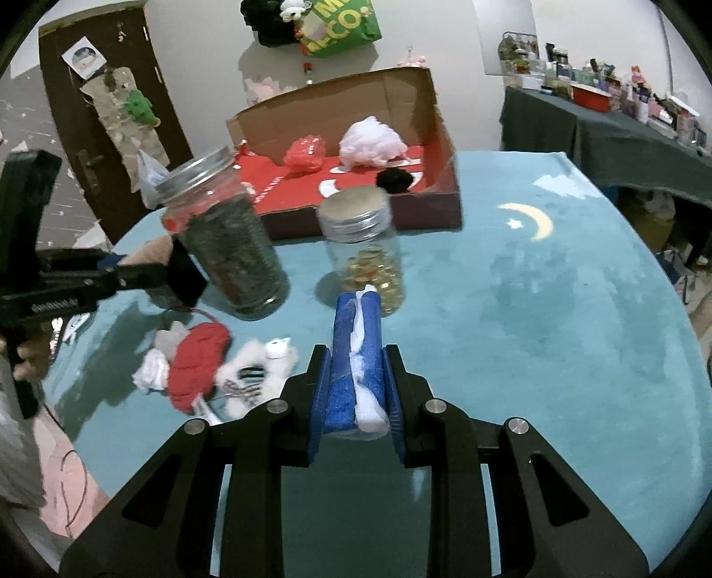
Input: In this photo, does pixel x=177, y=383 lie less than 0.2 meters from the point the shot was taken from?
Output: yes
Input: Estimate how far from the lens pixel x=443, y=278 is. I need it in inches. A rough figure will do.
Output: 7 inches
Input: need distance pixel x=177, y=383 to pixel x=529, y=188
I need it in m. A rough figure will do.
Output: 0.37 meters
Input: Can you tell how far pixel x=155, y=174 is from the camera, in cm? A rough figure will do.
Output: 102 centimeters
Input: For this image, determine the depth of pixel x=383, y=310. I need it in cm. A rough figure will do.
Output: 17 centimeters
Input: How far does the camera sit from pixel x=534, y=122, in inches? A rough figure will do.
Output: 26 inches
